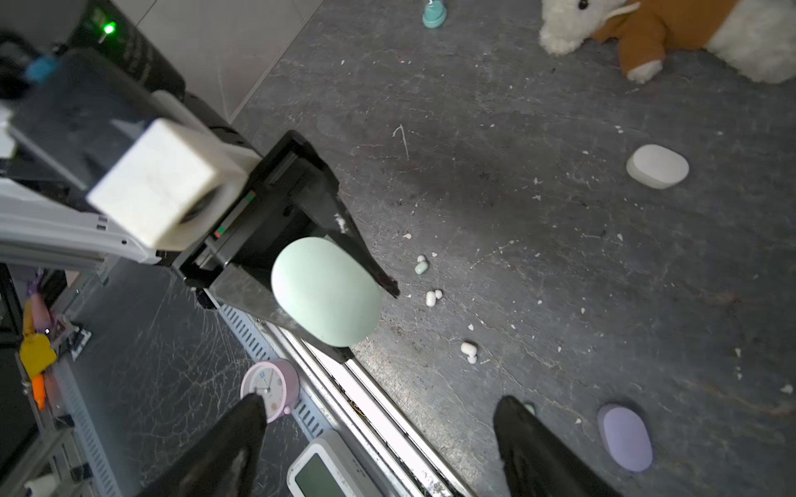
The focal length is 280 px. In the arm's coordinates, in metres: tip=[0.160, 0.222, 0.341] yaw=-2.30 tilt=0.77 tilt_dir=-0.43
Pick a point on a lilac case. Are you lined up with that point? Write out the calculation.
Lilac case: pixel (627, 437)
Where the gripper would land if it went straight down: (440, 347)
Error right in the image ≈ 0.202 m
Error up in the image ≈ -0.085 m
Image right, in the arm's axes = (cos(yaw), sin(yaw)) = (cos(-2.30), sin(-2.30)) = (-0.666, -0.746)
Image up, in the arm's axes = (-sin(yaw), cos(yaw)) = (0.746, -0.666)
Move = error right × image right + error up × image up = 0.202 × (-0.666, -0.746) + (-0.085) × (0.746, -0.666) = (-0.198, -0.094) m
New position = tip + move = (0.160, 0.222) + (-0.198, -0.094) = (-0.038, 0.128) m
Length of the move = √((-0.198)² + (-0.094)²) = 0.219 m
Lined up (within 0.02 m)? 0.219 ≥ 0.02, so no
